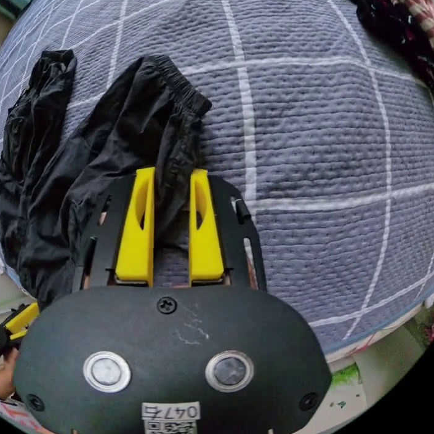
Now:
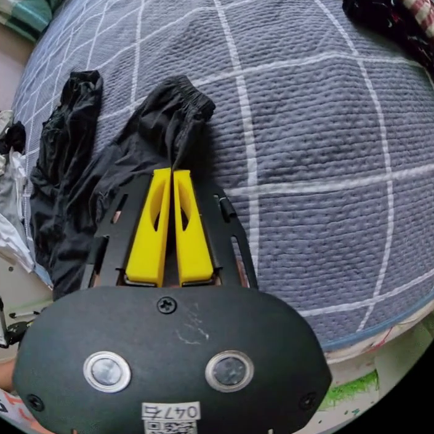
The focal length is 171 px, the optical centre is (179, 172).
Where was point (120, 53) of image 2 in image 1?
[99, 31]
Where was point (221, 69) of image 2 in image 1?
[220, 58]
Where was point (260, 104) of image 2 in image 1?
[264, 105]
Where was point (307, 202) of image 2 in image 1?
[308, 220]
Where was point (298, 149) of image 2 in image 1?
[305, 162]
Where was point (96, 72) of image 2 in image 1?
[71, 52]
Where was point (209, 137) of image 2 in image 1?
[201, 139]
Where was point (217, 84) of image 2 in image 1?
[214, 74]
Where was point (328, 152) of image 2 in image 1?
[336, 168]
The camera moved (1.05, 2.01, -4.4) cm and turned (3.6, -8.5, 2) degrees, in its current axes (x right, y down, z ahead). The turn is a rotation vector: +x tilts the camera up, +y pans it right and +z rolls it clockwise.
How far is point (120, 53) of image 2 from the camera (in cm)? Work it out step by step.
Match in image 1: (99, 31)
Lens distortion: too large to triangulate
Depth ≈ 34.8 cm
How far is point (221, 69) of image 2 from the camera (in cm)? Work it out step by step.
Match in image 1: (220, 58)
Lens distortion: too large to triangulate
Depth ≈ 23.0 cm
